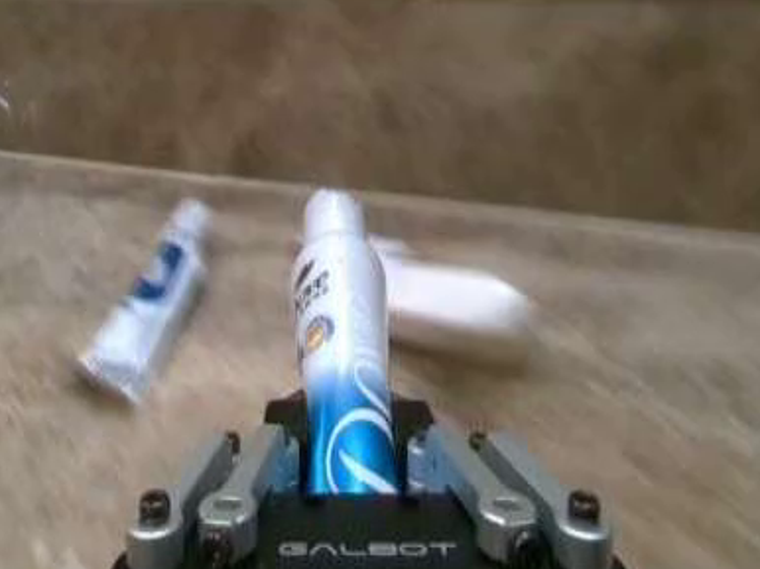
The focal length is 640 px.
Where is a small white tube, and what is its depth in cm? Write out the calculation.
Pixel: (134, 339)
Edges: (106, 385), (209, 213)
Apparent size = √((209 − 106)² + (385 − 213)²) = 200 px
Real size ≈ 13.7 cm
Distance from the camera = focal length × real size ÷ apparent size = 640 × 13.7 ÷ 200 = 43.8 cm
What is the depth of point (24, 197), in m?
0.584
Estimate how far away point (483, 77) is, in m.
0.454
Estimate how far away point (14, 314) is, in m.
0.447
